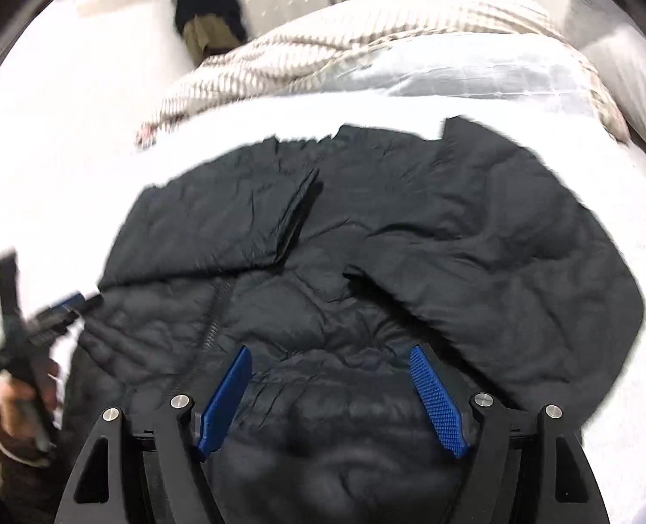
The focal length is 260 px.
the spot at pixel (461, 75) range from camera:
15 in
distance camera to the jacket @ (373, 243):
8 in
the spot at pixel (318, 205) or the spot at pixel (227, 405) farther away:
the spot at pixel (318, 205)
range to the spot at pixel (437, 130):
14 in
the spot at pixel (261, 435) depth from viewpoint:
5 in
